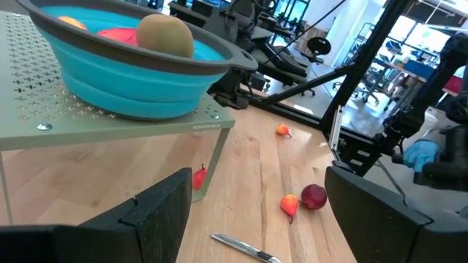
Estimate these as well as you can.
**Which side should I shove the blue bowl located at (142,83) from, right or left, so it slides out of the frame across the closer side edge?**
right

**If one sentence says the blue bowl located at (142,83) is not left of centre and another says the blue bowl located at (142,83) is not right of centre, which sentence is wrong, the second or the first?**
the first

